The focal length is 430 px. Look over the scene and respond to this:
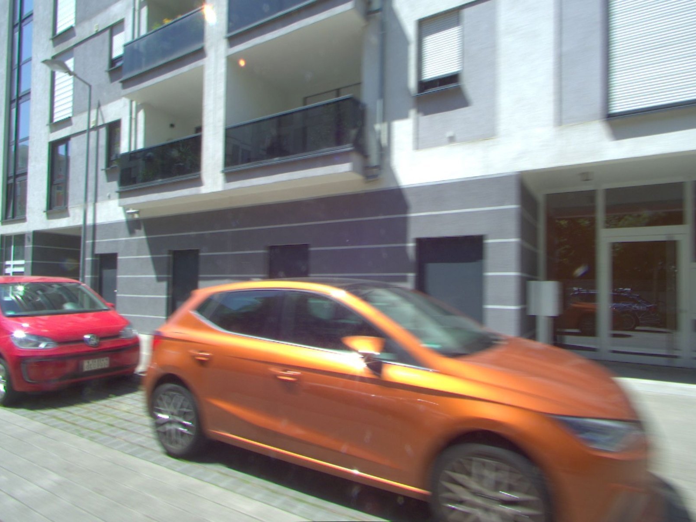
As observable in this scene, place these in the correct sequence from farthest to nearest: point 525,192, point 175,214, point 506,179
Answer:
point 175,214, point 525,192, point 506,179

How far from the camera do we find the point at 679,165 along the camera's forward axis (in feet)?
22.5

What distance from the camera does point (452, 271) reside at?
722cm

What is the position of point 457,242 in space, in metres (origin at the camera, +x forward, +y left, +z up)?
(7.14, -1.83, 0.30)

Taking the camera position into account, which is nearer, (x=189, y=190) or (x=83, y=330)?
(x=83, y=330)

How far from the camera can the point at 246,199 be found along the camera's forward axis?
960 centimetres

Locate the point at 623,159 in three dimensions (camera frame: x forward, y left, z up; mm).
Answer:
(5918, -3793, 1338)

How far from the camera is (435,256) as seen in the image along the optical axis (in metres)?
7.34

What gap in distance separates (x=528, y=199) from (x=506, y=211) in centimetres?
112

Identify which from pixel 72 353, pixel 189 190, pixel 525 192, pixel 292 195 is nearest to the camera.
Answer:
pixel 72 353

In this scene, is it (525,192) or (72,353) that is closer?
(72,353)

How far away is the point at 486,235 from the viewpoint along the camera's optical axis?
684 cm

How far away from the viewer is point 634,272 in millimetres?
10702

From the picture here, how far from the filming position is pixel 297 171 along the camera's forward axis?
8165 millimetres

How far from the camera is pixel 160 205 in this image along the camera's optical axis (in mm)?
11127

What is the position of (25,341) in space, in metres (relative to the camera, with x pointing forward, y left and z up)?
(5.09, 3.86, -0.93)

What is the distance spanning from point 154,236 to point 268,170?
15.1ft

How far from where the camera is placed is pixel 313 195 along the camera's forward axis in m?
8.66

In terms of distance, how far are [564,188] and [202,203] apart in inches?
318

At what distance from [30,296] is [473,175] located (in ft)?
25.8

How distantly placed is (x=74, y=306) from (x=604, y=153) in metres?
7.82

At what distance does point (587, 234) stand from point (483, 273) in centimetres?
610
